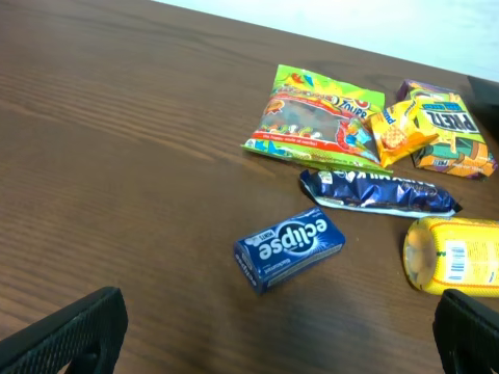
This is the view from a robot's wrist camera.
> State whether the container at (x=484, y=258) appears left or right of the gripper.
Right
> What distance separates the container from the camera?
Approx. 22.8 centimetres
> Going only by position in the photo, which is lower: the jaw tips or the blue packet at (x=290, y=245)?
The jaw tips
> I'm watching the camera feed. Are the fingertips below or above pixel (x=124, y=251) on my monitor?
Below
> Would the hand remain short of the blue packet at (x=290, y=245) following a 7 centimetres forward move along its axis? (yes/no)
Yes
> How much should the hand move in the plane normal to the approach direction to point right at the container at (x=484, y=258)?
14.1 centimetres right, 7.1 centimetres down
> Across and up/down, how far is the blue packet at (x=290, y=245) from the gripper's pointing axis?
1.0 centimetres right, 7.5 centimetres down
